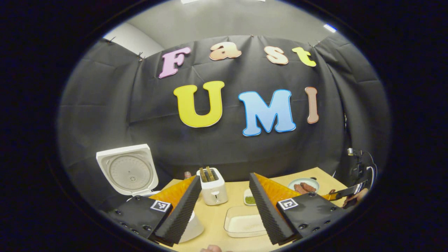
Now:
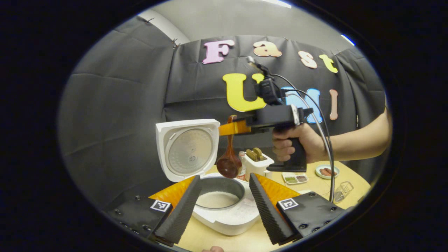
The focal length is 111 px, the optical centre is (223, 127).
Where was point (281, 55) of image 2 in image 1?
[241, 55]
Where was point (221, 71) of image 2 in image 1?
[175, 84]
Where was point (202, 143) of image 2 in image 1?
[137, 167]
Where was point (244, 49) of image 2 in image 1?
[200, 55]
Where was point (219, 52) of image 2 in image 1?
[174, 63]
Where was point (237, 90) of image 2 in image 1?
[188, 104]
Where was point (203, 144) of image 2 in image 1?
[138, 168]
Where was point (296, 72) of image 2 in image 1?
[260, 72]
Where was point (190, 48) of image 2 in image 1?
[151, 62]
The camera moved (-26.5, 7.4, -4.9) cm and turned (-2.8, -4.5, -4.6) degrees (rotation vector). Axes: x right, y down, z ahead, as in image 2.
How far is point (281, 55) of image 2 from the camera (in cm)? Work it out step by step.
In image 1: (241, 55)
Lens distortion: too large to triangulate
Estimated depth: about 68.5 cm
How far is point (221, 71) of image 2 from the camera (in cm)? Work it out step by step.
In image 1: (175, 84)
Lens distortion: too large to triangulate
Estimated depth: about 77.8 cm
